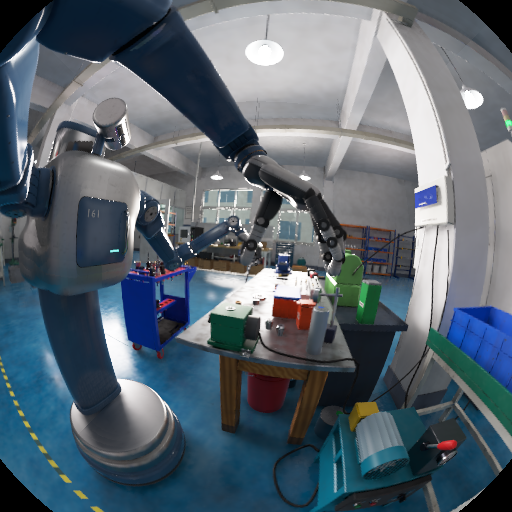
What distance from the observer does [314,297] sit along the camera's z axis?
635mm

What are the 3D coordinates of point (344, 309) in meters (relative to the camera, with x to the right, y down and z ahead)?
(0.609, 0.368, 1.227)

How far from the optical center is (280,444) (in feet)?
2.407

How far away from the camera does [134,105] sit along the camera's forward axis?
10.201 ft

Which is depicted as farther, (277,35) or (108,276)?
(277,35)

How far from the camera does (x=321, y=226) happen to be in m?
0.279

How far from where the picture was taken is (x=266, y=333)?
0.683 meters

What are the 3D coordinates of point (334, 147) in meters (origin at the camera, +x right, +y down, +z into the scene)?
(2.208, -3.052, 4.656)

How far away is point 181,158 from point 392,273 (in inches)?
381.28

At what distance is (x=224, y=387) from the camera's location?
0.775 meters

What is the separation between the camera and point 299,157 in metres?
6.519

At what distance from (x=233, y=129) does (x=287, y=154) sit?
710.1cm

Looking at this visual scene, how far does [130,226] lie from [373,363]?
1.422m

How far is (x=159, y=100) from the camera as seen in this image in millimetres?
3144

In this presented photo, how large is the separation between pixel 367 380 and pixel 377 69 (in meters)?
3.474

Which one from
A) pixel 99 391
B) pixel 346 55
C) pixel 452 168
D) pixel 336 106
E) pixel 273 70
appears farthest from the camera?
pixel 336 106

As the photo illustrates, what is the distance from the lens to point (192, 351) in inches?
65.28

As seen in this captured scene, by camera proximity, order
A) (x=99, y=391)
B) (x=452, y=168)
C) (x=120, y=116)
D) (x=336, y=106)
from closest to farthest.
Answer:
(x=120, y=116), (x=99, y=391), (x=452, y=168), (x=336, y=106)

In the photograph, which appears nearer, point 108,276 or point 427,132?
point 108,276

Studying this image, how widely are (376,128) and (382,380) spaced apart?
5243mm

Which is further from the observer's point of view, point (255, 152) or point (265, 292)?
point (265, 292)

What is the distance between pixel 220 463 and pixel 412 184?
9903 mm

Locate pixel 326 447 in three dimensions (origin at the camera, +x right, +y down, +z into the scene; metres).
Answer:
(0.313, 0.849, 0.535)
